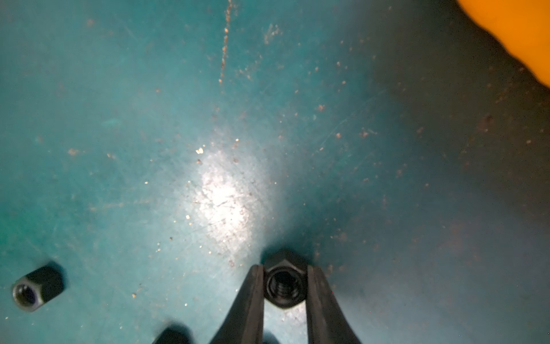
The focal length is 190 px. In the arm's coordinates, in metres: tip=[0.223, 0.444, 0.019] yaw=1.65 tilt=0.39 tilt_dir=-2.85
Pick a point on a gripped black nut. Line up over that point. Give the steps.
Gripped black nut: at (285, 291)
Where the gripper would land: (281, 278)
Gap right in the picture ≈ 0.002 m
Gap up in the picture ≈ -0.001 m
Picture right, in the arm's axes = (cos(yaw), sin(yaw)) = (cos(1.65), sin(1.65)) = (-0.079, 0.997)
Picture up, in the arm's axes = (-sin(yaw), cos(yaw)) = (-0.997, -0.079)
Move = gap right × picture right + gap up × picture up = 0.002 × (-0.079, 0.997) + (-0.001) × (-0.997, -0.079) = (0.001, 0.002) m
New position = tip + move = (0.223, 0.444) + (0.001, 0.002) = (0.224, 0.446) m
Length of the move = √(0.001² + 0.002²) = 0.002 m
Already lined up (within 0.02 m)? 0.002 < 0.02, so yes
